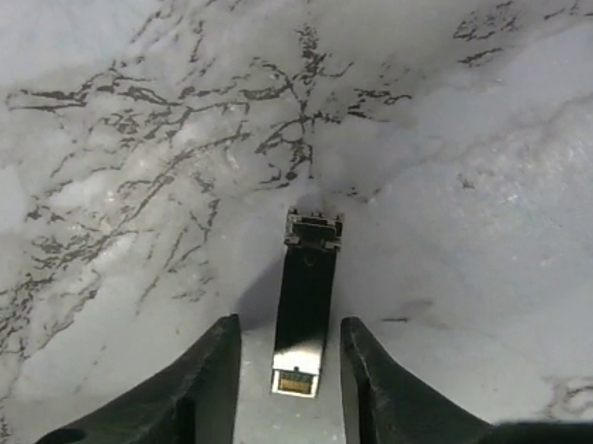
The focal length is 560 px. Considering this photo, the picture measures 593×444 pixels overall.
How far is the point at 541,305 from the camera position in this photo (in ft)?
0.47

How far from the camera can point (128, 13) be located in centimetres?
13.4

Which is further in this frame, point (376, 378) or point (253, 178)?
point (253, 178)

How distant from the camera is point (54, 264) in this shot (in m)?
0.16

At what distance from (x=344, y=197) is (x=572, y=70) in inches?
2.36

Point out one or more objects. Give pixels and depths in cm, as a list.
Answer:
- plug [305,287]: 14.3 cm

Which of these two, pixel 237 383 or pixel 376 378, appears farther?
pixel 237 383

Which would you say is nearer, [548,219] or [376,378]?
[376,378]

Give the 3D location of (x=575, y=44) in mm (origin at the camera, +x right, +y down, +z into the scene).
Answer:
(63, -40, 125)

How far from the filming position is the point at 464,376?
0.498 ft

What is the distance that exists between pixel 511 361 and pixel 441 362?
0.02 metres

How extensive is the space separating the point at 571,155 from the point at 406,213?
41 mm

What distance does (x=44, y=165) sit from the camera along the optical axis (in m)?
0.15

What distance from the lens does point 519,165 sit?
0.13 metres

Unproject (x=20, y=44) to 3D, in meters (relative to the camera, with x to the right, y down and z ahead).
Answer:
(-0.067, -0.043, 0.139)

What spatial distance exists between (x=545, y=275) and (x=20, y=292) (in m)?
0.14

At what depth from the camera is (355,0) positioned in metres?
0.13

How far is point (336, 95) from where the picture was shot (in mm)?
134
